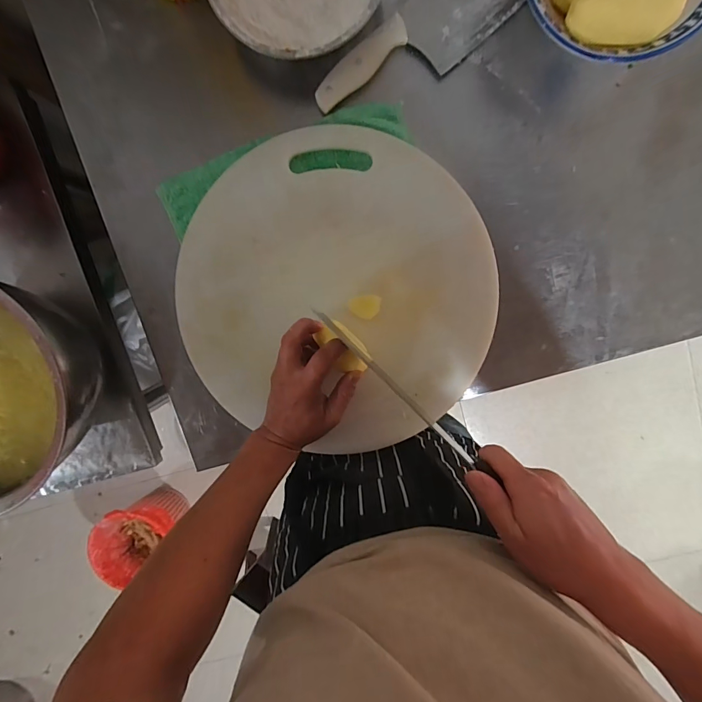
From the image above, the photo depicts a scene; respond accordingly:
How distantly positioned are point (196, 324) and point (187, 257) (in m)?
0.077

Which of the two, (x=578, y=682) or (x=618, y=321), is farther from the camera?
(x=618, y=321)

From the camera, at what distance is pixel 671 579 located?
5.302 feet

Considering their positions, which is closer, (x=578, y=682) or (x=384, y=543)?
(x=578, y=682)

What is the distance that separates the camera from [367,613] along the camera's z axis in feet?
0.937

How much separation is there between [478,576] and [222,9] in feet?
1.842

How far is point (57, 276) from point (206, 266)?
284mm

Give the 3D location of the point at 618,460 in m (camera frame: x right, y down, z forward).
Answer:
(0.984, 0.402, 1.425)

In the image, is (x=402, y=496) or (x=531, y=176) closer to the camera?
(x=402, y=496)

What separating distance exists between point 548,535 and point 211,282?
405 mm

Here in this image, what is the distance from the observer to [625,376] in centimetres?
135.3

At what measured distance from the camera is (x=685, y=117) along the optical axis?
0.431 metres

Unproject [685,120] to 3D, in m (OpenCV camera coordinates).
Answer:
(0.372, -0.256, 0.431)

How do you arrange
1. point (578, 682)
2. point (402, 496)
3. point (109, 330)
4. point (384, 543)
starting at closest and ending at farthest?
point (578, 682), point (384, 543), point (402, 496), point (109, 330)

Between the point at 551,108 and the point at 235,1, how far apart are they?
35.4 centimetres

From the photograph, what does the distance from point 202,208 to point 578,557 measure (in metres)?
0.478

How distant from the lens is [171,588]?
12.54 inches

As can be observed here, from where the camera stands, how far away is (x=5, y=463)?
47.2 centimetres

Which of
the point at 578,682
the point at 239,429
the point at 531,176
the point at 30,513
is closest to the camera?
the point at 578,682

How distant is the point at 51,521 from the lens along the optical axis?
146.9cm

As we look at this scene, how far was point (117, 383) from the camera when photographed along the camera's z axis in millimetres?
579

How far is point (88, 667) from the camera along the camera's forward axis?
0.898ft

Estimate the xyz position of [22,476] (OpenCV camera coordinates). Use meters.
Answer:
(-0.403, 0.154, 0.475)
